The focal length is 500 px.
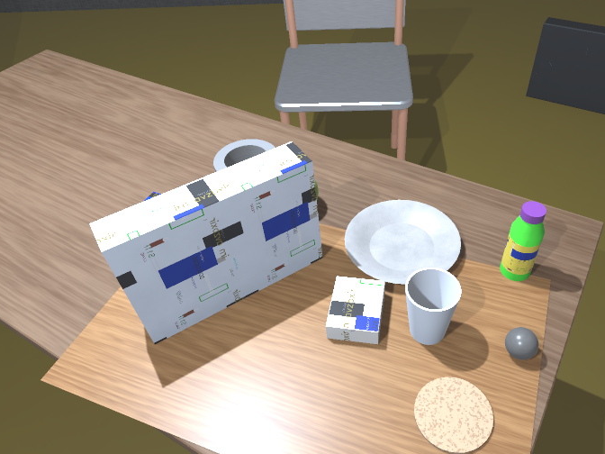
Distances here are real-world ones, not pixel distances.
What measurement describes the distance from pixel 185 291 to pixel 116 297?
0.511 feet

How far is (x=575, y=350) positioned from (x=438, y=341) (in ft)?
3.170

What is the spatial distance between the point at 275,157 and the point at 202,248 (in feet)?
0.483

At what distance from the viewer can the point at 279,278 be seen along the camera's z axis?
74.0 cm

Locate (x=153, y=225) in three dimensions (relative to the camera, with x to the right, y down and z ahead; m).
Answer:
(-0.167, -0.002, 0.576)

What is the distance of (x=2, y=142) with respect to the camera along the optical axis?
1078mm

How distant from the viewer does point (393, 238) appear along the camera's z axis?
2.536 feet

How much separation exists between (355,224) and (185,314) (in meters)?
0.287

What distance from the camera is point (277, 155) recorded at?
647 millimetres

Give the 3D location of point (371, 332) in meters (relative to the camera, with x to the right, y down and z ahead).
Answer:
(0.088, 0.135, 0.632)

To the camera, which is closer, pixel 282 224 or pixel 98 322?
pixel 282 224

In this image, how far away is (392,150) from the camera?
2.101 meters

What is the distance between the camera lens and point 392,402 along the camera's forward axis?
59.2 centimetres

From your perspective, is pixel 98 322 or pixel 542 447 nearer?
pixel 98 322

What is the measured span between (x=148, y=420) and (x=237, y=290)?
0.194m

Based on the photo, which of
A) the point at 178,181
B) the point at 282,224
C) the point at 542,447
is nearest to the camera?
the point at 282,224

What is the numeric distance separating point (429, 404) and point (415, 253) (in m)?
0.238

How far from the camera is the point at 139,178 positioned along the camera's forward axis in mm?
949

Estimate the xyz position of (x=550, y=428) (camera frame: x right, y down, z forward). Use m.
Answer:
(0.632, 0.514, 1.230)

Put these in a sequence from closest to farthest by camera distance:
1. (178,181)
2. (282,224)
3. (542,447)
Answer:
(282,224) < (178,181) < (542,447)

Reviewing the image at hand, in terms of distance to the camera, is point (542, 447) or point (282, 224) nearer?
point (282, 224)

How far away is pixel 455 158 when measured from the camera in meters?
2.023

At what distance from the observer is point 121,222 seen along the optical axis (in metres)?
0.584
